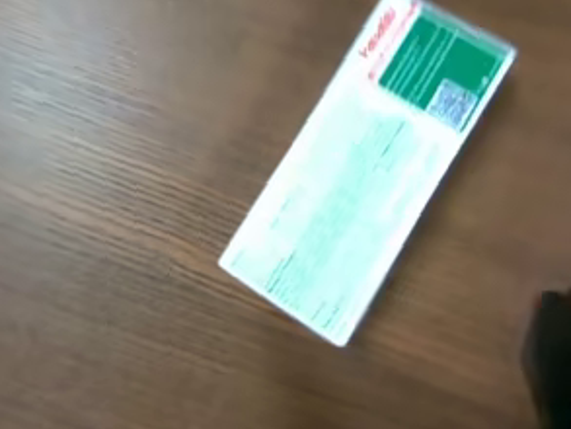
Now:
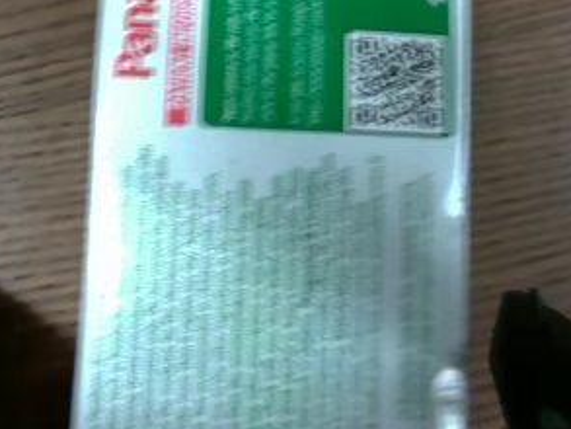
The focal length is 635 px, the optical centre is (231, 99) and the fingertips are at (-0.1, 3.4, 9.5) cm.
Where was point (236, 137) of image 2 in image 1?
[386, 92]
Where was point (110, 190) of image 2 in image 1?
[336, 88]
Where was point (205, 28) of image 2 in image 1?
[395, 53]
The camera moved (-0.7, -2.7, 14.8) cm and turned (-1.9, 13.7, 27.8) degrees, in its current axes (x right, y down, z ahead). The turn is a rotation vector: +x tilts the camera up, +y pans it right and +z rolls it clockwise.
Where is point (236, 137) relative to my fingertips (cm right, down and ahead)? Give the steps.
Same point in image 1: (386, 92)
Lens distortion: small
Without the rotation = (386, 92) rotated by (1.9, -13.7, -27.8) degrees = (212, 38)
Disparity in y = 38 - 137 = -99 px
Pixels from centre = 38 - 99 = -61 px
Depth = (focal length · move down - pixels from centre · move ahead) / disparity = (635 · (-2.7) - (-61) · 14.8) / (-99) = (-1714.5 - (-902.8)) / (-99) = -811.7 / (-99) = 8.2 cm
Right of the camera = (x - centre x) · depth / focal length = (236 - 231) · 8.2 / 635 = 0.1 cm
Down from the camera = (y - centre y) · depth / focal length = (137 - 99) · 8.2 / 635 = 0.5 cm
From the fingertips = (right, down, depth) - fingertips = (0.1, 0.5, 8.2) - (-0.1, 3.4, 9.5) = (0.2, -2.9, -1.3) cm
Between the fingers? no
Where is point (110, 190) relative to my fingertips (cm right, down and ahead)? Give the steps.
Same point in image 1: (336, 88)
Lens distortion: small
Without the rotation = (336, 88) rotated by (1.9, -13.7, -27.8) degrees = (167, 57)
Disparity in y = 57 - 190 = -133 px
Pixels from centre = 57 - 99 = -42 px
Depth = (focal length · move down - pixels from centre · move ahead) / disparity = (635 · (-2.7) - (-42) · 14.8) / (-133) = (-1714.5 - (-621.6)) / (-133) = -1092.9 / (-133) = 8.2 cm
Right of the camera = (x - centre x) · depth / focal length = (110 - 231) · 8.2 / 635 = -1.6 cm
Down from the camera = (y - centre y) · depth / focal length = (190 - 99) · 8.2 / 635 = 1.2 cm
From the fingertips = (right, down, depth) - fingertips = (-1.6, 1.2, 8.2) - (-0.1, 3.4, 9.5) = (-1.5, -2.2, -1.3) cm
Between the fingers? no
